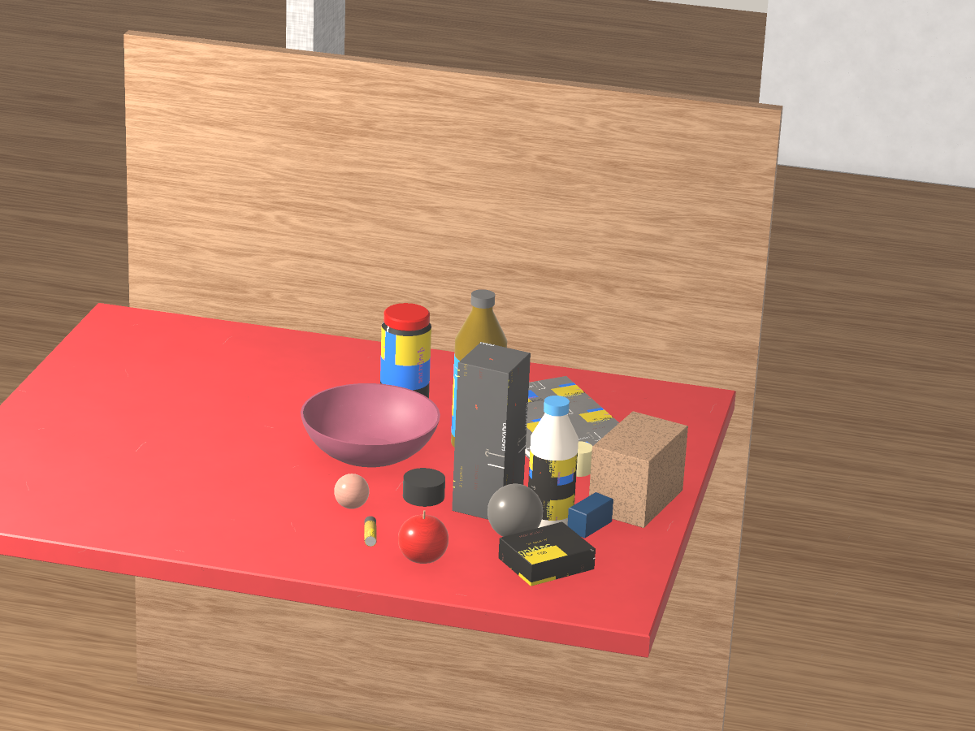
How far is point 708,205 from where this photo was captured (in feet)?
11.521

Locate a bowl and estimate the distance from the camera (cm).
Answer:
(370, 423), 328.5 cm

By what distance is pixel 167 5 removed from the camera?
7.339 meters

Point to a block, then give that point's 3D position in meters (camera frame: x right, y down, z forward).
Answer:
[591,514], at (0.124, 0.179, 3.051)

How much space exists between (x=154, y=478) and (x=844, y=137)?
3457mm

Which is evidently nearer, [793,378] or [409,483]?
[409,483]

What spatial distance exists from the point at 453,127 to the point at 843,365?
1.932m

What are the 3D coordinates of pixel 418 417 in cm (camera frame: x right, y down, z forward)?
(-8.8, 6.7, 326.5)

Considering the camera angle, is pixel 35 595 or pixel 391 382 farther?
pixel 35 595

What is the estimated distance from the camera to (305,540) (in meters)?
3.025

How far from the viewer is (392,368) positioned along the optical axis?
328.6 cm

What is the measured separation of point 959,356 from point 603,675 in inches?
69.50

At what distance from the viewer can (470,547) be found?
3.026m

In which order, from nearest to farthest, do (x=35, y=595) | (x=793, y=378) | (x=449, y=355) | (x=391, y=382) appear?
(x=391, y=382)
(x=449, y=355)
(x=35, y=595)
(x=793, y=378)

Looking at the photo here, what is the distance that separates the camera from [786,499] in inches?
186.58

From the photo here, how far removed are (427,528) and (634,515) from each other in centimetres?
27.9

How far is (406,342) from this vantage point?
3265mm

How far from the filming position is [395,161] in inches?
141.52

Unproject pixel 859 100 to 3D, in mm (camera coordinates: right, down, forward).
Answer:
(912, -651, 6230)
